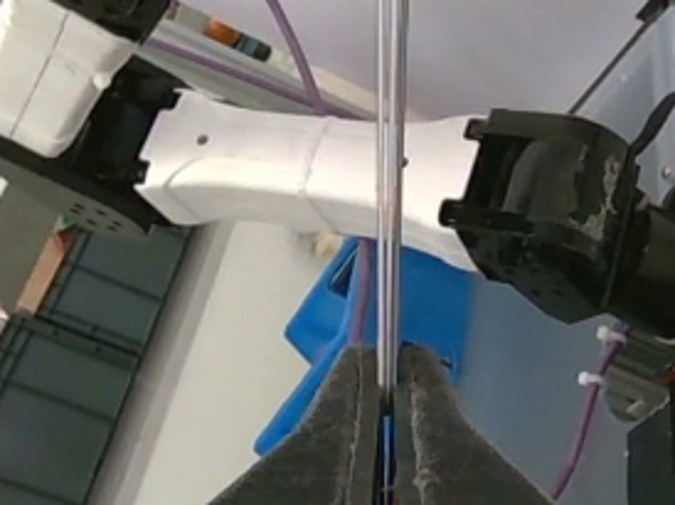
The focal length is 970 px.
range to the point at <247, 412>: 9 feet
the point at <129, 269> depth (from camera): 9 feet
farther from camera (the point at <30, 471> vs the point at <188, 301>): the point at <188, 301>
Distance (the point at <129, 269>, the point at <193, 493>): 2 feet
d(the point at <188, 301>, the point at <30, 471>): 2 feet
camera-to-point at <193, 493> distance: 8 feet
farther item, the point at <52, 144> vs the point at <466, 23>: the point at <466, 23>
